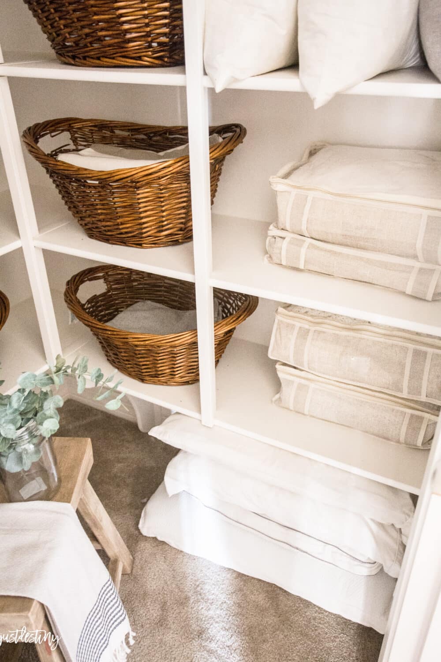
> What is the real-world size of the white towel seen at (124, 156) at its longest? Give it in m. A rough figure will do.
0.42 m
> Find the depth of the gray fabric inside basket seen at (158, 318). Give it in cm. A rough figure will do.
226 cm
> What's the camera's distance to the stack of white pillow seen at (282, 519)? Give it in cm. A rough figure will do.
205 cm
